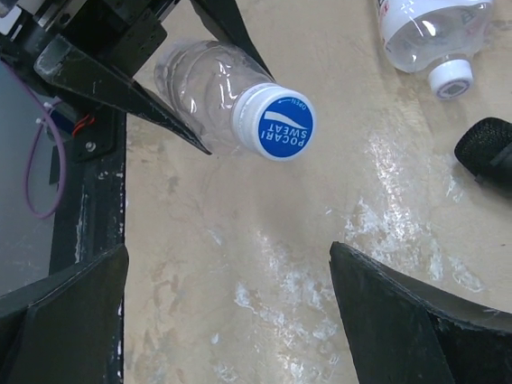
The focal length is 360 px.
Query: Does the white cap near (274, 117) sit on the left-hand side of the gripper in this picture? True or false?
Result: False
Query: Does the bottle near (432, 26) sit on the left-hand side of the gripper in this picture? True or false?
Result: False
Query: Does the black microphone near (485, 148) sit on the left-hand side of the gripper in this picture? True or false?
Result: False
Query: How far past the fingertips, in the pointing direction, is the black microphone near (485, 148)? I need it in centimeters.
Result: 12.1 cm
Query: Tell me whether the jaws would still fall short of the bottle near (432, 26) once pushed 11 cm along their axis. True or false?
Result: True
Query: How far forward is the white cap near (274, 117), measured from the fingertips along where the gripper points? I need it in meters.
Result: 0.035 m
